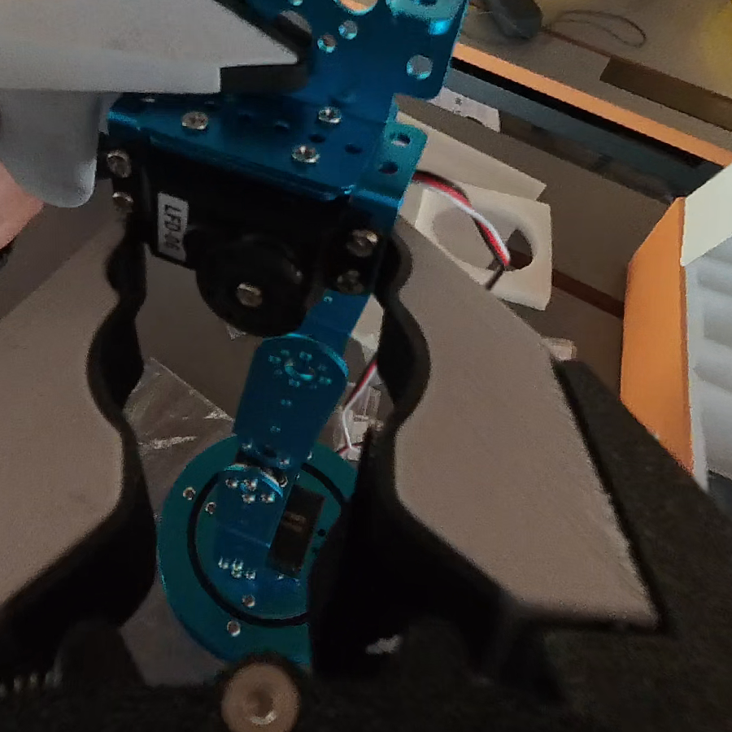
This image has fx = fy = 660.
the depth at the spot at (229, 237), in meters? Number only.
0.120
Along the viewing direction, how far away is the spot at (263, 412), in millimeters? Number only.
191
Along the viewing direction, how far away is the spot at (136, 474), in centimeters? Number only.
7.4
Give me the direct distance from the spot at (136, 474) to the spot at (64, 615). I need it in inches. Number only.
0.6
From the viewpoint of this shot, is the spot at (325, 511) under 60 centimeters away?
Yes.
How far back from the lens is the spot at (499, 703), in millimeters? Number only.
58
